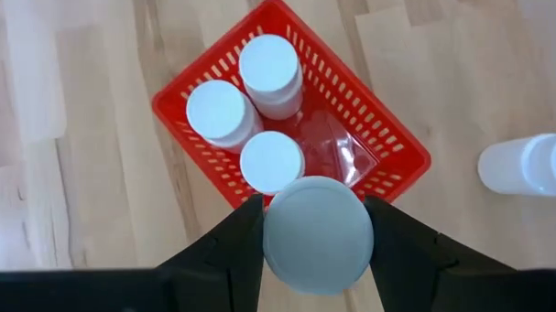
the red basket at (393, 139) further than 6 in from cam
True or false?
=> True
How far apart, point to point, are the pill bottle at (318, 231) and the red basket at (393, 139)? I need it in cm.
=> About 12.6 cm
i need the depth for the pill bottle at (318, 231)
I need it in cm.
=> About 9.1 cm
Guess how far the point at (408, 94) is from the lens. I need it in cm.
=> About 24.0 cm
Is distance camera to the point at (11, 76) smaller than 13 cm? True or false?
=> False
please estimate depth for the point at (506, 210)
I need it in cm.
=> About 22.5 cm
